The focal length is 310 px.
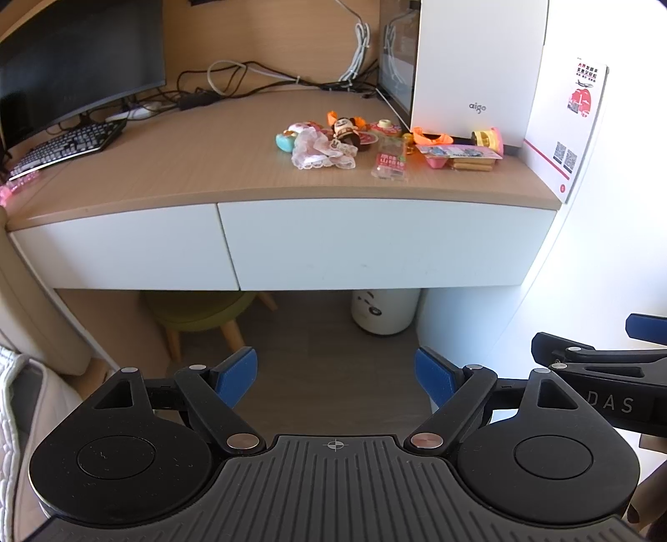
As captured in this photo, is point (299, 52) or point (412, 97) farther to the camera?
point (299, 52)

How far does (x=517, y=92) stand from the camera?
0.363 m

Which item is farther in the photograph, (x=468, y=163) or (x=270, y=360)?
(x=270, y=360)

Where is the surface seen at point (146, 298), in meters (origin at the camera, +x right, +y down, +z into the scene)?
(-0.589, 0.072, 0.842)

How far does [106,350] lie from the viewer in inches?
25.32

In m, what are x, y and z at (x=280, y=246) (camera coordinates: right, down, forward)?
(-0.071, -0.038, 0.394)

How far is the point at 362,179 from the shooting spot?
0.351m

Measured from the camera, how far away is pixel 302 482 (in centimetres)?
4.8

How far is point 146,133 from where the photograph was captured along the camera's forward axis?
53.7 cm

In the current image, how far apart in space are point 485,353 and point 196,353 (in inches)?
38.05

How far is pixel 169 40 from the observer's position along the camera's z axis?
0.567 metres

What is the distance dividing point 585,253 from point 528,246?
0.100m

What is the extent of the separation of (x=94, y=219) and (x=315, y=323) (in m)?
0.916

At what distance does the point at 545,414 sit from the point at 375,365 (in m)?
1.041

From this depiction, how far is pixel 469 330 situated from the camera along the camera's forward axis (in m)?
0.691

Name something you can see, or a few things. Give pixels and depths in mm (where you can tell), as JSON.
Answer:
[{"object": "dark monitor", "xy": [75, 58]}, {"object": "keyboard", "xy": [67, 144]}, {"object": "wooden desk", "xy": [166, 175], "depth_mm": 371}, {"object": "lace-trimmed pouch", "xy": [323, 154]}, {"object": "white bin", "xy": [385, 311], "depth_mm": 1044}, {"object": "white computer case", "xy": [471, 62], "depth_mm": 341}]

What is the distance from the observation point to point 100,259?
15.62 inches

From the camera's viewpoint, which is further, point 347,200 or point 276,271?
point 276,271
